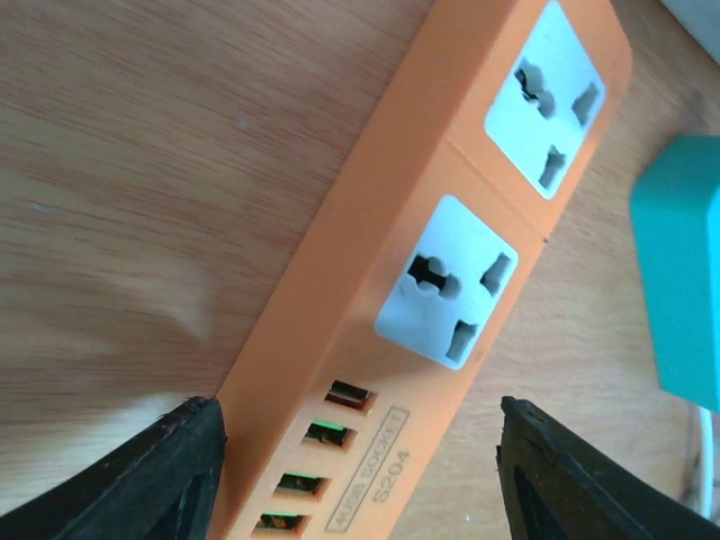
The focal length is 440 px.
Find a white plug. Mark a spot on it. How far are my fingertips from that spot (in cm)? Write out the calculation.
Where the fingertips would meet: at (359, 422), depth ~ 9.5 cm
White plug: at (435, 312), depth ~ 9.6 cm
Ahead = object depth - fingertip depth = 9.6 - 9.5 = 0.1 cm
Right of the fingertips ~ 1.7 cm
Down from the fingertips ~ -2.4 cm
Straight-line distance = sqrt(ahead**2 + right**2 + down**2) = sqrt(0.1**2 + 1.7**2 + (-2.4)**2) = 2.9 cm
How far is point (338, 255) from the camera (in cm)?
9.5
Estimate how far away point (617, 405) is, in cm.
24.3
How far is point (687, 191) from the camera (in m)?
0.17
